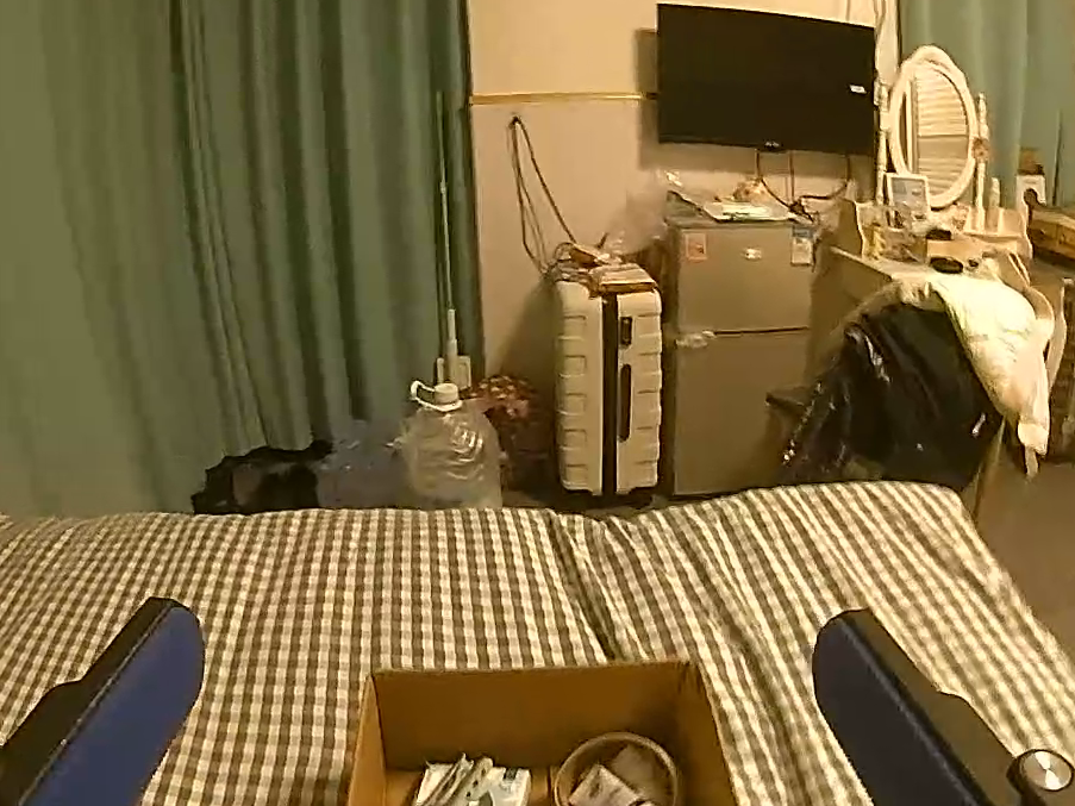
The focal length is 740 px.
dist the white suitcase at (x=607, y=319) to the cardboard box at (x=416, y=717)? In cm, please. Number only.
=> 149
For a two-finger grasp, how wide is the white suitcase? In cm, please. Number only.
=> 28
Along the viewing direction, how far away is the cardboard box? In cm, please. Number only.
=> 45
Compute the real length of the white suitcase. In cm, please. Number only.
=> 63
